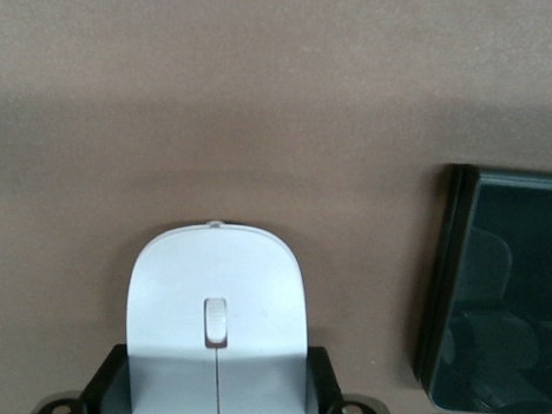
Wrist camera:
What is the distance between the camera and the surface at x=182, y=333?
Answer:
139 millimetres.
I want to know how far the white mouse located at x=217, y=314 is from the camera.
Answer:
140 millimetres.
